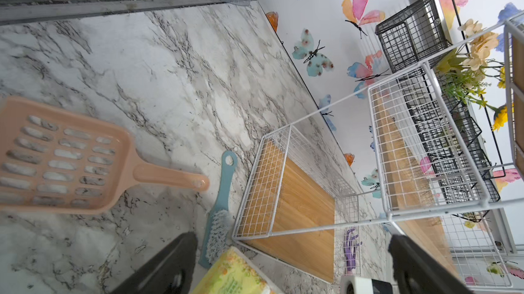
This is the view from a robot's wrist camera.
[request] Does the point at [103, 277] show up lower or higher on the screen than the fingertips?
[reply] Lower.
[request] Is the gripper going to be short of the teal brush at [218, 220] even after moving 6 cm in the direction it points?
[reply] Yes.
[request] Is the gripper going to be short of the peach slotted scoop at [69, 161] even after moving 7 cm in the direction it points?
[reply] Yes.
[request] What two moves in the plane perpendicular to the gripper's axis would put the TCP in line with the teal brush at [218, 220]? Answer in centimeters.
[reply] Left: 10.8 cm / down: 15.9 cm.
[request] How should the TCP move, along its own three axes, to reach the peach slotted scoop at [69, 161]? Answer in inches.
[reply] Left: 8.5 in / down: 1.1 in / forward: 3.9 in.
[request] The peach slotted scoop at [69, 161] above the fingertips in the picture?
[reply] Yes.
